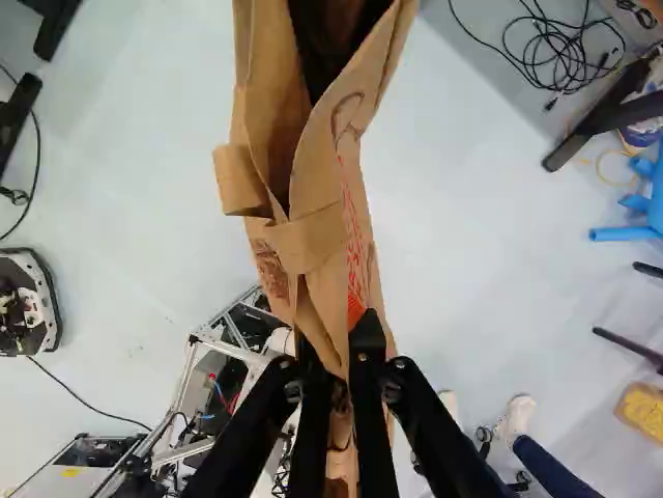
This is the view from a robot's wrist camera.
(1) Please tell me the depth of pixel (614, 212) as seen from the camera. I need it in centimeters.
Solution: Around 109.2 centimeters.
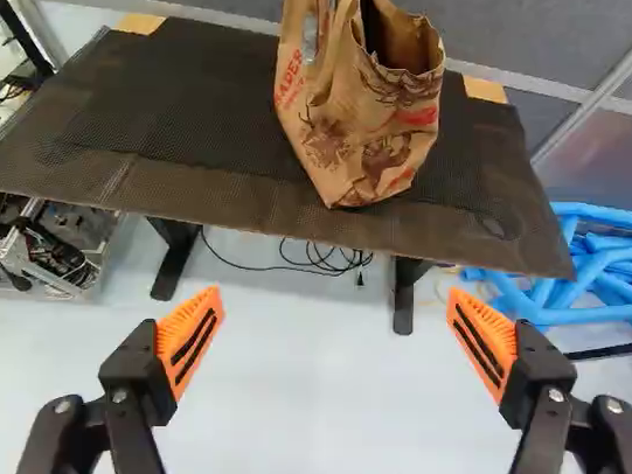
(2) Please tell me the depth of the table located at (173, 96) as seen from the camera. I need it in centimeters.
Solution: Around 62.4 centimeters.
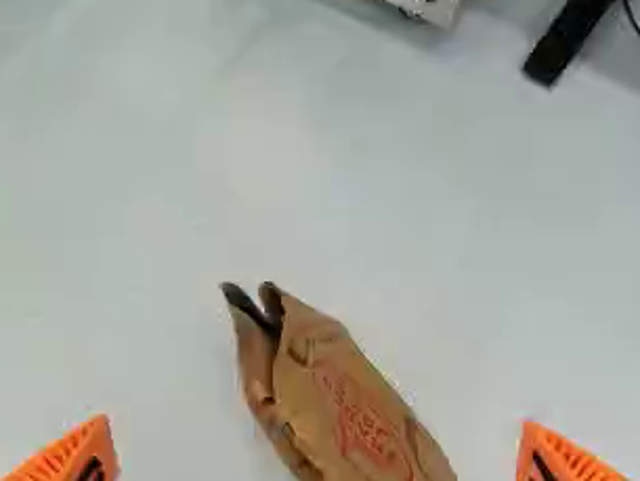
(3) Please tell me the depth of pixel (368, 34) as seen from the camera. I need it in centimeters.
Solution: Around 103.6 centimeters.
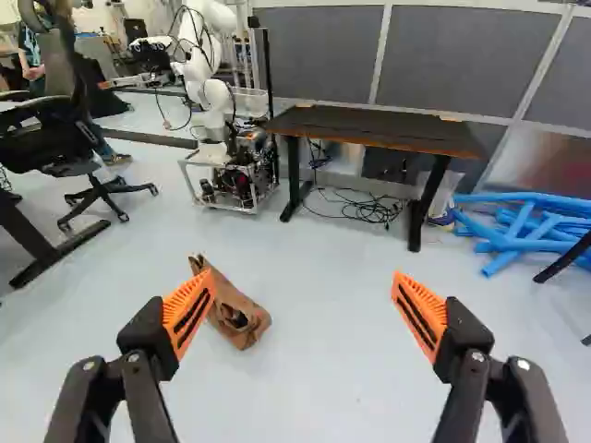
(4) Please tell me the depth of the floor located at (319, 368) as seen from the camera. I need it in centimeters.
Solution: Around 88.8 centimeters.
